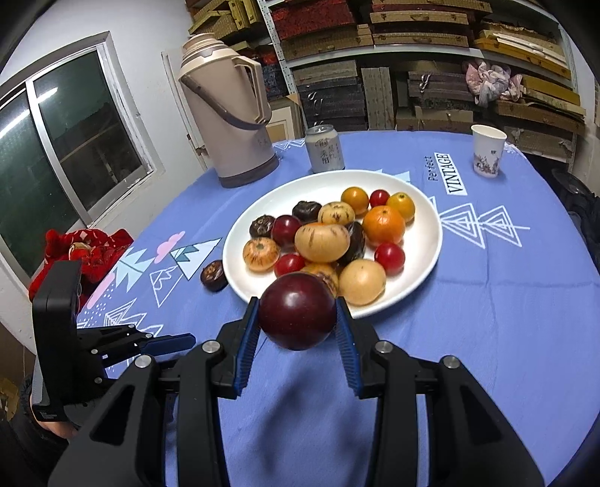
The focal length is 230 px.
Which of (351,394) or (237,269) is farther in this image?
(237,269)

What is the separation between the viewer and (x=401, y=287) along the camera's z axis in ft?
0.62

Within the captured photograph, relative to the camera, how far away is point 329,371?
17.1 centimetres

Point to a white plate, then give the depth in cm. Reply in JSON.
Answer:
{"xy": [422, 270], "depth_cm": 18.1}

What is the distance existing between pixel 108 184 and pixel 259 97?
1227 mm

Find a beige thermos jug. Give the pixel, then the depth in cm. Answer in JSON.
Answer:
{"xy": [229, 124], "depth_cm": 41.2}

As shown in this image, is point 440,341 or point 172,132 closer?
point 440,341

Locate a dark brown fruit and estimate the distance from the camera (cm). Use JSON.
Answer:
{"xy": [214, 276], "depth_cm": 26.9}

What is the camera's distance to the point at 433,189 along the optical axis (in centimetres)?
31.1

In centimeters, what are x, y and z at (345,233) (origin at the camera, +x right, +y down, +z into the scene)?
(4.1, -1.1, 18.9)

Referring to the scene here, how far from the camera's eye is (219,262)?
0.937 feet

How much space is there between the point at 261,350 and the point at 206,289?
0.13m

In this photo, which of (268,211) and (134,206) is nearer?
(268,211)

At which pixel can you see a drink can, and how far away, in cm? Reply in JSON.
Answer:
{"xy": [324, 150], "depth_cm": 38.8}

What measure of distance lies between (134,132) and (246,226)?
1393mm

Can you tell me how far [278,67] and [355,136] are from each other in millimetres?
1060

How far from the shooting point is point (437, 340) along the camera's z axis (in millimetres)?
159

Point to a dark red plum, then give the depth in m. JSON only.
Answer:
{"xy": [296, 318], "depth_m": 0.100}

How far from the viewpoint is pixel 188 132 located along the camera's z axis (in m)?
1.33

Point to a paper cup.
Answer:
[486,150]

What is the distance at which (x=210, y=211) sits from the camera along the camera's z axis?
0.45 meters

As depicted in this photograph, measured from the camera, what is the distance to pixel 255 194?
0.44m

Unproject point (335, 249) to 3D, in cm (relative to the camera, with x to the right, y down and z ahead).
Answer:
(3.2, 0.2, 18.4)
